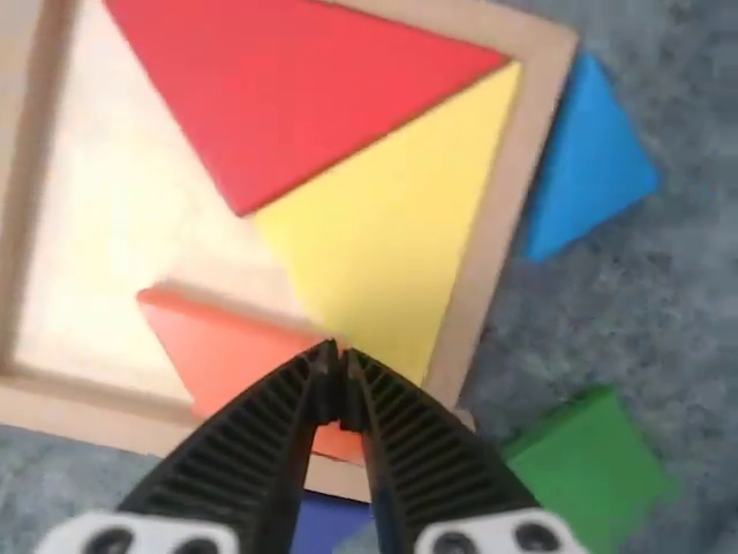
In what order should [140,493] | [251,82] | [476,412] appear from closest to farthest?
[140,493] → [251,82] → [476,412]

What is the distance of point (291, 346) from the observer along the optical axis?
12.3 cm

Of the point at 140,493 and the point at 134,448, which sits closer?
the point at 140,493

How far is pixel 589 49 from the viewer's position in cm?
12.1

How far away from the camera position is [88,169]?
120mm

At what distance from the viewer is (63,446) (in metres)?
0.136

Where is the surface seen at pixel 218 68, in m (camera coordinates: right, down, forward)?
(-0.031, -0.043, 0.111)

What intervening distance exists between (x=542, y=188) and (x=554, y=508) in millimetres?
81

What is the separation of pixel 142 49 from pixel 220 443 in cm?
8.2

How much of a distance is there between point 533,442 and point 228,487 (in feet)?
0.265

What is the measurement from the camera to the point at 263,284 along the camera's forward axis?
12.6 cm

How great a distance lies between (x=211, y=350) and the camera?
0.404 feet

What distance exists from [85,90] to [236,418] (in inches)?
3.15

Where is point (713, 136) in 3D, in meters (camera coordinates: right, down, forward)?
(0.084, -0.032, 0.125)

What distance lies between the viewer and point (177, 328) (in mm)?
122

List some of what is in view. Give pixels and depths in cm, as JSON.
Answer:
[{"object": "yellow triangle", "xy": [392, 254], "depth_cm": 11.9}, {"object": "red triangle", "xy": [288, 94], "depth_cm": 11.2}, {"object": "blue triangle", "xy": [584, 161], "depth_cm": 11.6}]

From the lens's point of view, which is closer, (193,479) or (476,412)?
(193,479)

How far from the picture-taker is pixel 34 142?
0.116m
